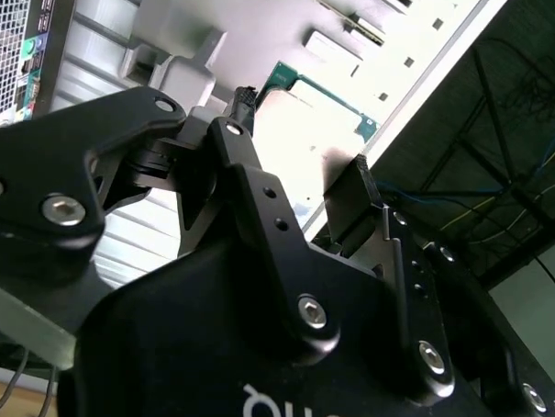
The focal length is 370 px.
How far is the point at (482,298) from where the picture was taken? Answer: From where the picture was taken, the point at (482,298) is about 0.113 metres away.
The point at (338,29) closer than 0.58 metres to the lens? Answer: yes
